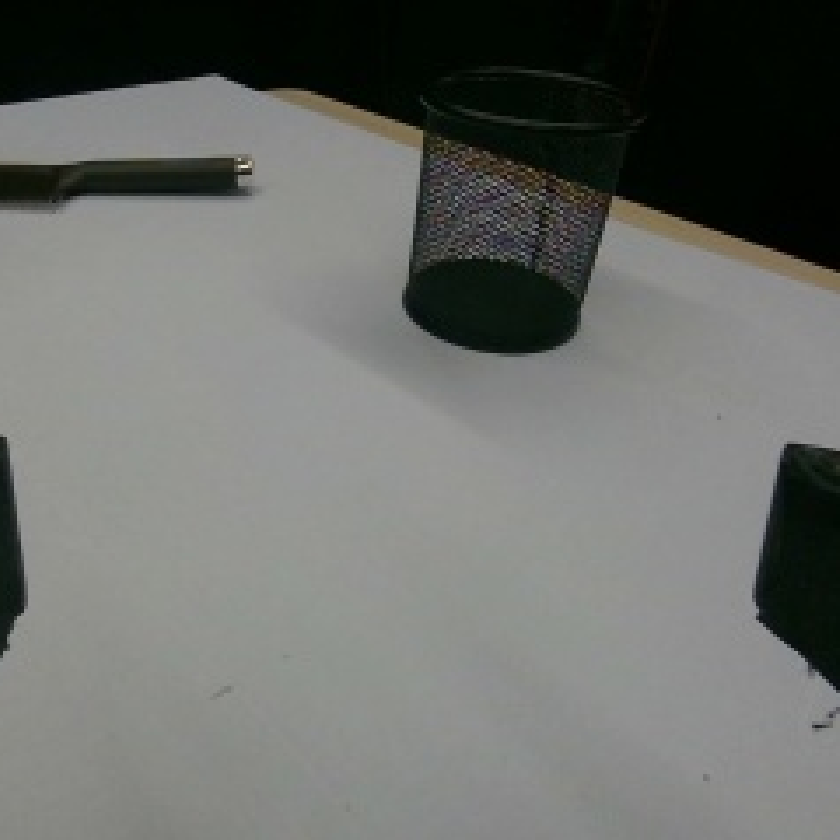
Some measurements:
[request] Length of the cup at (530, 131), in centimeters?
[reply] That's around 12.1 cm.
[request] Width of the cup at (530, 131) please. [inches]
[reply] Close to 3.0 in.
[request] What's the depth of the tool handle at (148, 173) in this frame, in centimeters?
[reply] It's about 45.2 cm away.
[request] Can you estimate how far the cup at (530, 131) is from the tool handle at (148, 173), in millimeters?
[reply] Roughly 254 mm.
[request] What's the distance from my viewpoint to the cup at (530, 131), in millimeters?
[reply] 277 mm, roughly.
